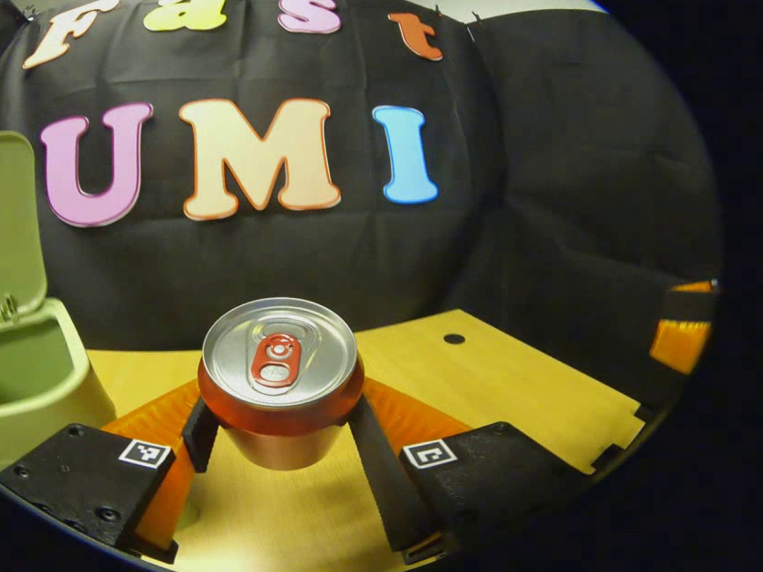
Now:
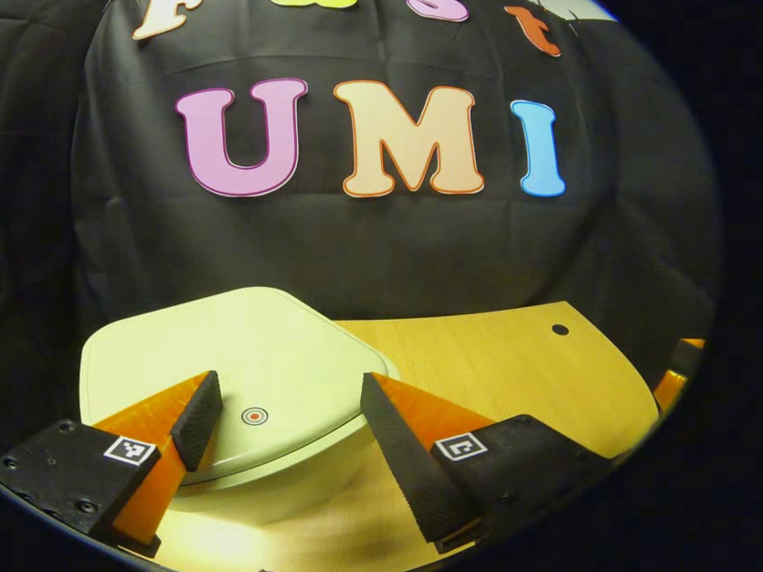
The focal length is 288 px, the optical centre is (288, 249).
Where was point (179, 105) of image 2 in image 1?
[43, 135]
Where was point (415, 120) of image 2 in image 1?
[261, 135]
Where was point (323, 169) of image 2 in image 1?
[167, 193]
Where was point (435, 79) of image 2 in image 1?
[289, 93]
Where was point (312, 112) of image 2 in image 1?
[159, 135]
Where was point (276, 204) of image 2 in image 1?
[124, 231]
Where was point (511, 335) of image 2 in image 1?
[396, 352]
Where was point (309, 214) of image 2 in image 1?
[158, 240]
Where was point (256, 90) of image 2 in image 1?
[107, 117]
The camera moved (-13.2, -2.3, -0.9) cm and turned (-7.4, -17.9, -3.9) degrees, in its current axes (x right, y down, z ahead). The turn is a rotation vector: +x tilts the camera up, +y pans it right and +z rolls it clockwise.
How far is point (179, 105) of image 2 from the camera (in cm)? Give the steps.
Match in image 1: (43, 135)
Lens distortion: too large to triangulate
Depth ≈ 52.5 cm
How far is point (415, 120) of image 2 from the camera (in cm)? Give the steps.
Match in image 1: (261, 135)
Lens distortion: too large to triangulate
Depth ≈ 49.4 cm
